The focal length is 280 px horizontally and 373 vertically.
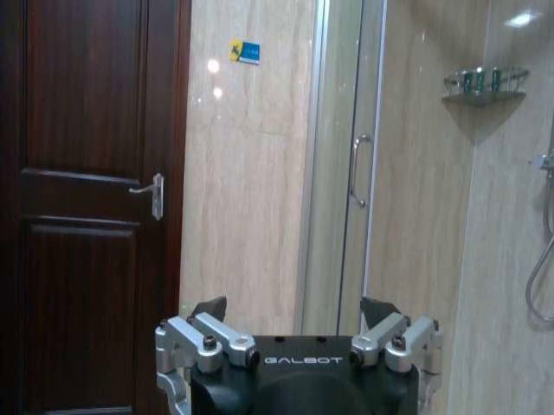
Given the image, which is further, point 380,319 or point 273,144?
point 273,144

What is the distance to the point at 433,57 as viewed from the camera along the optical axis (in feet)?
4.419

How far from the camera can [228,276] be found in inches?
47.09

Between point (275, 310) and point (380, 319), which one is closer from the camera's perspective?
point (380, 319)

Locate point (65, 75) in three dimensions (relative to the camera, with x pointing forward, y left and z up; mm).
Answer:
(1116, 863, 410)

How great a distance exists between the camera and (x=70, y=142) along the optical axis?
3.704ft

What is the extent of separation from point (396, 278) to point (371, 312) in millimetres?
1313

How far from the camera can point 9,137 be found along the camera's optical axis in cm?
108.3

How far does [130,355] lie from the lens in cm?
122.2

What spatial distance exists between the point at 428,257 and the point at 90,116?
161.3 centimetres

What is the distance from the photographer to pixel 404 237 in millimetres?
1364

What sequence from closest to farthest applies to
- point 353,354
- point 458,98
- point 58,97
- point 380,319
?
point 353,354 < point 380,319 < point 58,97 < point 458,98

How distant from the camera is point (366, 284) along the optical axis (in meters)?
0.810

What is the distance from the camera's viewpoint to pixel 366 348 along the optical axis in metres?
0.126

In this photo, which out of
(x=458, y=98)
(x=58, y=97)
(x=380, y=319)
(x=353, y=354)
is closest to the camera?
(x=353, y=354)

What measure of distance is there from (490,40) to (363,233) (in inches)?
45.30

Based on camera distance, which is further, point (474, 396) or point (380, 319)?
point (474, 396)

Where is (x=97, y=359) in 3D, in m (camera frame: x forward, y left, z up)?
(1.195, 0.788, -0.481)

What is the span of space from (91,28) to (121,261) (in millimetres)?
731

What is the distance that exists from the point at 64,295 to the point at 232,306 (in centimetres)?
69.8

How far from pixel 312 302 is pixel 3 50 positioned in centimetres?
143.2

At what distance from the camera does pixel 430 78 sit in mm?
1351

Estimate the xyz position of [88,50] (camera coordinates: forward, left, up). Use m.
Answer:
(1.131, 0.779, 0.493)
